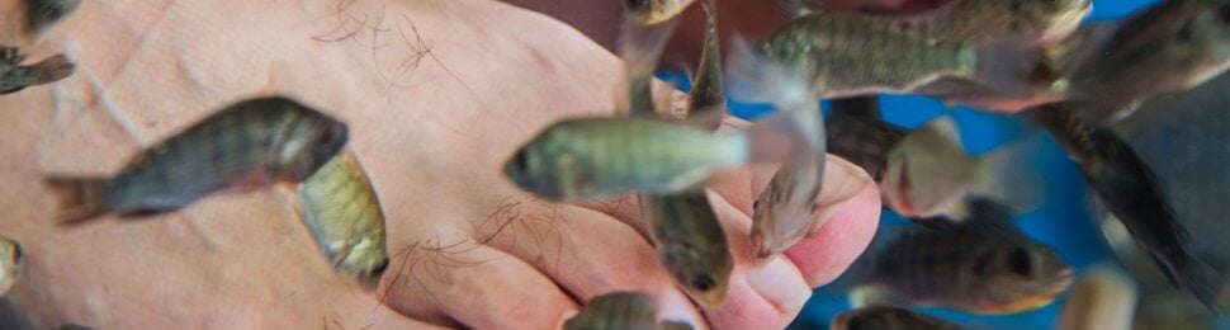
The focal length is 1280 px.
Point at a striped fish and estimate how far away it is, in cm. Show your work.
Pixel: (209, 160)
Opposite edges: (60, 206), (344, 125)
Span in pixels = √((344 - 60)² + (206 - 125)²) = 295 px
Physical span ≈ 6.3 cm
Depth = focal length · physical span / span in pixels = 1280 · 6.3 / 295 = 27.3 cm
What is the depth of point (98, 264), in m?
0.371
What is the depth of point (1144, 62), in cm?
34.6
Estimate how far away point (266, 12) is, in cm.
38.9
